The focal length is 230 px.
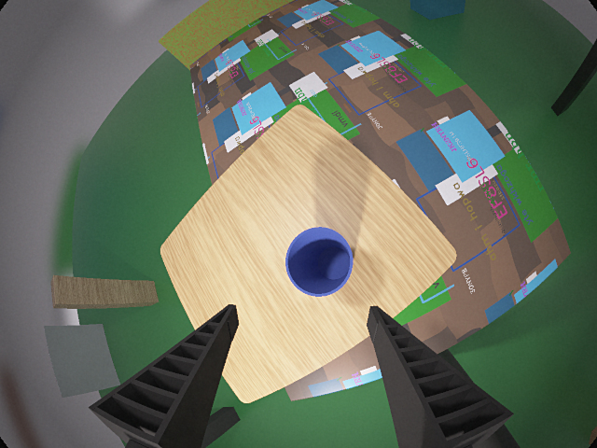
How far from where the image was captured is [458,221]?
267 mm

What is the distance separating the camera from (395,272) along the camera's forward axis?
28.7cm

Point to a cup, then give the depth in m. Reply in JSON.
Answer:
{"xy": [319, 261], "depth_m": 0.324}

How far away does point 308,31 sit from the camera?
43.9cm

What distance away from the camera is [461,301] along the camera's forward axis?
0.25m

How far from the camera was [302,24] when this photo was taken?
453 millimetres

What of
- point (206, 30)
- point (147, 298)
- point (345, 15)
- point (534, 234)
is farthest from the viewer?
point (147, 298)

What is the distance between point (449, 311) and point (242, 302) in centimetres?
31.9

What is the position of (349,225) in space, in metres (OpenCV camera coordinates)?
(0.073, 0.002, 0.322)

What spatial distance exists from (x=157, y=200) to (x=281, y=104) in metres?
1.87

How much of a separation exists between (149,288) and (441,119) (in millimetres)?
2056

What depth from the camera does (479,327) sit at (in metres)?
0.23

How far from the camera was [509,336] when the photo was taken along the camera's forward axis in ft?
2.41

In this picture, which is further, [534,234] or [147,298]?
[147,298]

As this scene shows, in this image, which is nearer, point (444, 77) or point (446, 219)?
point (446, 219)

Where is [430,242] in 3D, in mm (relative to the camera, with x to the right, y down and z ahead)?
(182, 25, 277)

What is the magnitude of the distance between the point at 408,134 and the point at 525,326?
1.33 meters

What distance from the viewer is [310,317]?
31.6 cm
